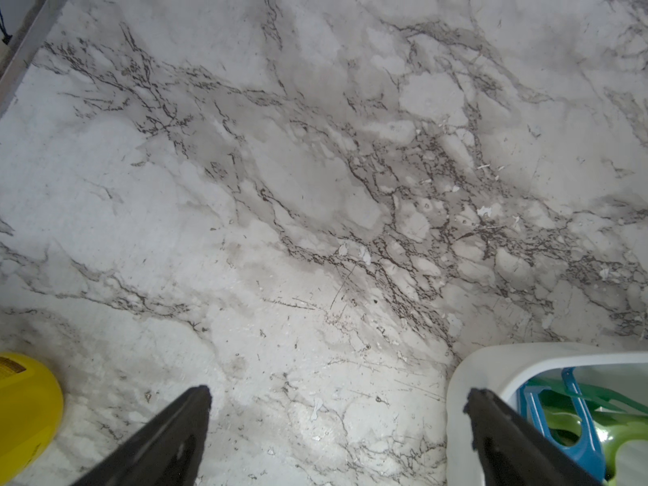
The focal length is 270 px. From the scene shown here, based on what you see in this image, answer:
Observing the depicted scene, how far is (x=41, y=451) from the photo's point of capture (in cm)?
17.5

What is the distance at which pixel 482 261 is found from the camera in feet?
0.71

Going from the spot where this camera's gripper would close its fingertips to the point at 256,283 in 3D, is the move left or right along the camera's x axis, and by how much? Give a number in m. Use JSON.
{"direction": "left", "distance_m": 0.054}

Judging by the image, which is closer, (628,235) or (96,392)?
(96,392)

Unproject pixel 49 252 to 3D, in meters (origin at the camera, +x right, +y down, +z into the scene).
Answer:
(-0.187, 0.006, 0.195)

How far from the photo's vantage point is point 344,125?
212 millimetres

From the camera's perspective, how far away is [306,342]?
0.20 m

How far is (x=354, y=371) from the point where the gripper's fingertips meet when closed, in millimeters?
120

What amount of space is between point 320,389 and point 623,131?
1.092 feet

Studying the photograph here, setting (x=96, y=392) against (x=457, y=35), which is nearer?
(x=96, y=392)

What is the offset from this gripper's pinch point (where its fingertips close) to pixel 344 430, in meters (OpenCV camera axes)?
(0.011, 0.081, 0.109)

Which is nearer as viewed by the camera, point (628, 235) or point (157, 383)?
point (157, 383)

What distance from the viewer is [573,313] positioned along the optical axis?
0.22 meters

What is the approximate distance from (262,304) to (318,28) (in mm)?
202

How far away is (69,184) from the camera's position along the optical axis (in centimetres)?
19.7

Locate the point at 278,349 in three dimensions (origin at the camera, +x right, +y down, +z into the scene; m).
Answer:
(-0.033, 0.074, 0.202)

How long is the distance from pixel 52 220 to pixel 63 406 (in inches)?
4.63

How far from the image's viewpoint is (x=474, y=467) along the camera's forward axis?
167 mm

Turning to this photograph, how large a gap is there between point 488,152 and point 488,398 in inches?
7.85

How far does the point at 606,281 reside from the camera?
0.735ft

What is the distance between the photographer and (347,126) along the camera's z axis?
212 millimetres

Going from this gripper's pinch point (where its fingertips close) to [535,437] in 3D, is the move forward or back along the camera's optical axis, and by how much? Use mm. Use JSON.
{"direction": "back", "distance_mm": 28}

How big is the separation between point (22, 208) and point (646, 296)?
495 mm

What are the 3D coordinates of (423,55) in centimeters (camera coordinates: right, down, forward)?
(8.1, -14.2, 21.9)

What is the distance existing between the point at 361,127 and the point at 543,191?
0.16m
